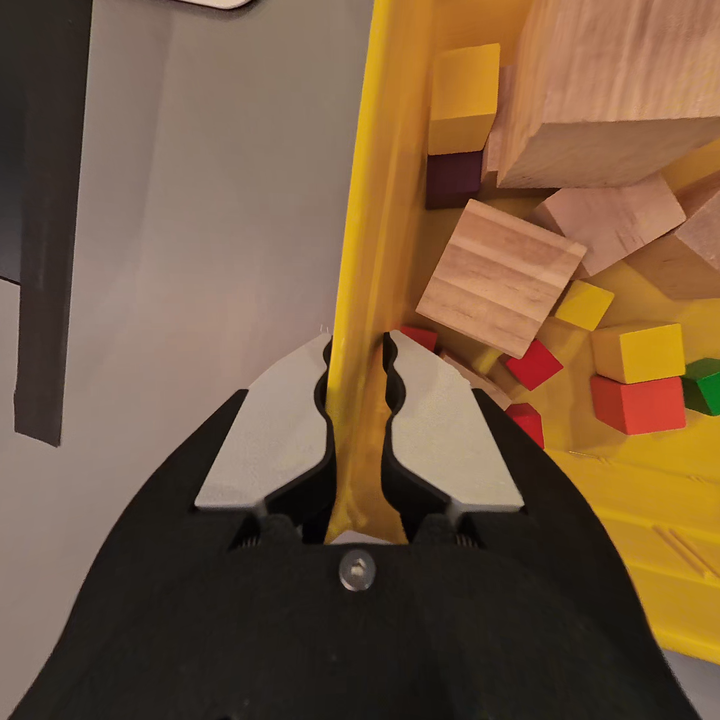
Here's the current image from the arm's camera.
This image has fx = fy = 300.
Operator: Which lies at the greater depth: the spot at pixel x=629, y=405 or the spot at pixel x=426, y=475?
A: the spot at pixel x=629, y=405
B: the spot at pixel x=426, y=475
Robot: A
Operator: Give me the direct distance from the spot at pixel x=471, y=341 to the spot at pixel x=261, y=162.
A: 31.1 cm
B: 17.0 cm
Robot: B
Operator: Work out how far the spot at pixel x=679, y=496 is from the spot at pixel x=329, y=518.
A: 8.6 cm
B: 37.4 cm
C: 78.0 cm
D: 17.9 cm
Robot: D
